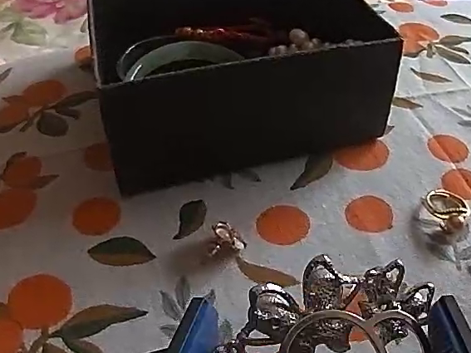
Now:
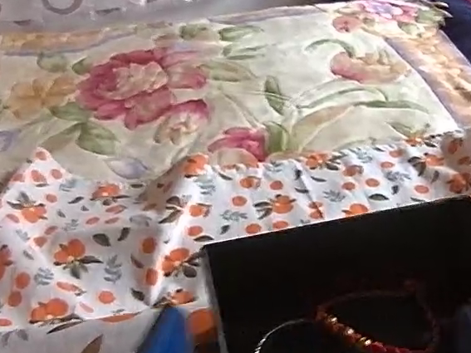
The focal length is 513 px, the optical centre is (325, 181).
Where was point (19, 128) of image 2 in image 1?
out of view
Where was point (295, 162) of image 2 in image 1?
hidden
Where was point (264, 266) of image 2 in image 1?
out of view
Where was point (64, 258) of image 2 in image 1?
out of view
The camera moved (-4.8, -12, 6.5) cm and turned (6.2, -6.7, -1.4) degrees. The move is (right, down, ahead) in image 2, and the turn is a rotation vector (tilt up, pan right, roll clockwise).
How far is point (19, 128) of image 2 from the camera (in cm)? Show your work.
Same point in image 1: out of view, so can't triangulate
Depth by eye ≈ 82.4 cm
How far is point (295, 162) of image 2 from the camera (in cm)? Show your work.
Same point in image 1: hidden, so can't triangulate
Depth by eye ≈ 78.0 cm
